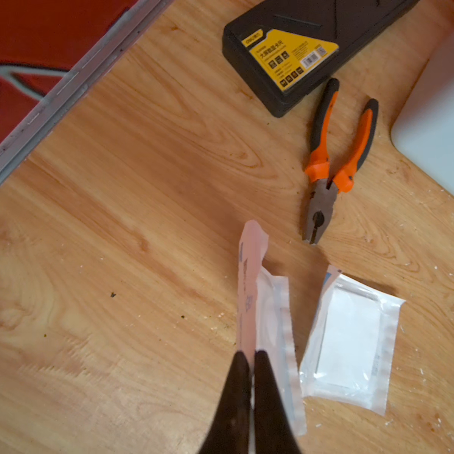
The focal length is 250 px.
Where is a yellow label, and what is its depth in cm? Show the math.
Pixel: (287, 54)
Opposite edges: (277, 30), (311, 70)
Span in pixels = sqrt((311 - 277)**2 + (70 - 30)**2) = 52 px
Physical span ~ 4.8 cm
Depth = focal length * physical span / span in pixels = 250 * 4.8 / 52 = 23.1 cm
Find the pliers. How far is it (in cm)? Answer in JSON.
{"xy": [325, 188], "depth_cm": 23.2}
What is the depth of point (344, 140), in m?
0.26
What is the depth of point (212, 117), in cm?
24.2
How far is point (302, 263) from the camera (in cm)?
23.4
